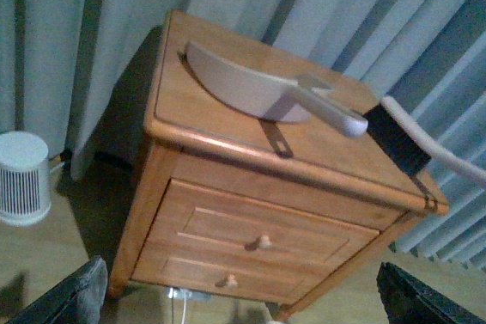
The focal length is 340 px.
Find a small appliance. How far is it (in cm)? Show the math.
Location: (18, 179)
Endpoints: (18, 130), (21, 226)
Size in the image = √((21 − 18)² + (226 − 130)²) = 96 px
Real size ≈ 21.8 cm
Depth = focal length × real size ÷ size in the image = 340 × 21.8 ÷ 96 = 77.2 cm
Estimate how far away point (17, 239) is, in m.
0.768
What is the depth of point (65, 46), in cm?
70.0
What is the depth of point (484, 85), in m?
0.771
